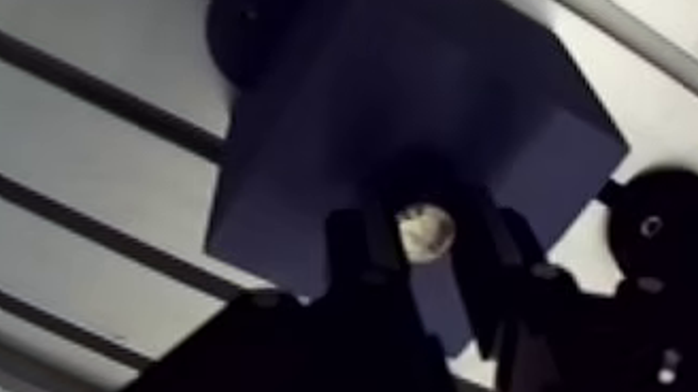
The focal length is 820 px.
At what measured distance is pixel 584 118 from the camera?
179mm

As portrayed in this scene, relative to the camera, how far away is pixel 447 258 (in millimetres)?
194

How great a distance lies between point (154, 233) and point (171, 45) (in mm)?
69

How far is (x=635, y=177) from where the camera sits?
0.271m

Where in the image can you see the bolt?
(424, 231)

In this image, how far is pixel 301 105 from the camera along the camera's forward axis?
17.5 centimetres

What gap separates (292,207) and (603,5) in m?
0.126

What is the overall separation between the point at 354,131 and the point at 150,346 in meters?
0.163

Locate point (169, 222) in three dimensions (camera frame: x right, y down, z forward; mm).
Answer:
(-61, 9, 273)

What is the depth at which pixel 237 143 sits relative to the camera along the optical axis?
0.209 metres

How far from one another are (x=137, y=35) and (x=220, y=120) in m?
0.038

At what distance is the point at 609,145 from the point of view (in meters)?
0.182

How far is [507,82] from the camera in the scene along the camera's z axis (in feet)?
0.568

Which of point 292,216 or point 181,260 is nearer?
point 292,216

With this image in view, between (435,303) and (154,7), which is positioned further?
(154,7)

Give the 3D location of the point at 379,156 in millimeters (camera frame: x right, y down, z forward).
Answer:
(7, -9, 181)

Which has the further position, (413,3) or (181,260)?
(181,260)

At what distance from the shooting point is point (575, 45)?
0.245 metres
